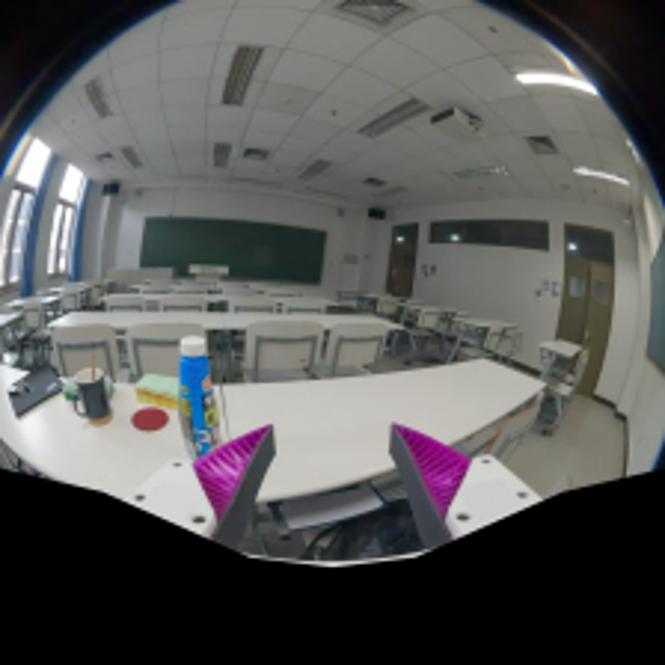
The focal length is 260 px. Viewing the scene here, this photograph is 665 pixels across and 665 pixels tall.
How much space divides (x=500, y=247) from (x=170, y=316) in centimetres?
523.9

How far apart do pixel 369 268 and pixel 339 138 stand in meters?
5.000

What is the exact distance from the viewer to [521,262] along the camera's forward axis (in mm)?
3700

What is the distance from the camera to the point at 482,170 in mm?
2913

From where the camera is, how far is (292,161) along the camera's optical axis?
3.918m

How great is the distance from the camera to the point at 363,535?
44.3 cm

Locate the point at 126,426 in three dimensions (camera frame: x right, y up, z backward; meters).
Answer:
(-0.423, -0.194, -0.372)

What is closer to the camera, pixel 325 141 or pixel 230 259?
pixel 325 141

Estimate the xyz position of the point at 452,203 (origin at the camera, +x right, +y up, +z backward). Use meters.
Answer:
(2.728, 2.912, -4.934)

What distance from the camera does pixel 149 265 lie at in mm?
5064

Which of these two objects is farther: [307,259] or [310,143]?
[307,259]

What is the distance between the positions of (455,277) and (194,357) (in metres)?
5.714

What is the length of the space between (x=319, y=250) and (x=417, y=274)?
106.49 inches

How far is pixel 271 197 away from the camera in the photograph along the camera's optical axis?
19.545ft

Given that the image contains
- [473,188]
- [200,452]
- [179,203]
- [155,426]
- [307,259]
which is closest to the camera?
[200,452]

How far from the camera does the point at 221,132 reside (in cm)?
255.6

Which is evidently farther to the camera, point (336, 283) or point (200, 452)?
point (336, 283)

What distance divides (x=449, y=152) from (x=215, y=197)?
5321 millimetres

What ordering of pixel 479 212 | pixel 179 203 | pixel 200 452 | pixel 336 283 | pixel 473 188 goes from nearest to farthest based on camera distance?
pixel 200 452
pixel 473 188
pixel 479 212
pixel 179 203
pixel 336 283

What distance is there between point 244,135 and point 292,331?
129.97 inches

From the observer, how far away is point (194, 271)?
4.163m

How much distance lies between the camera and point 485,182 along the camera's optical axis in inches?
130.11

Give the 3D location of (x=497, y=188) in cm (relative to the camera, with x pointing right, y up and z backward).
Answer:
(291.2, 253.0, -335.8)
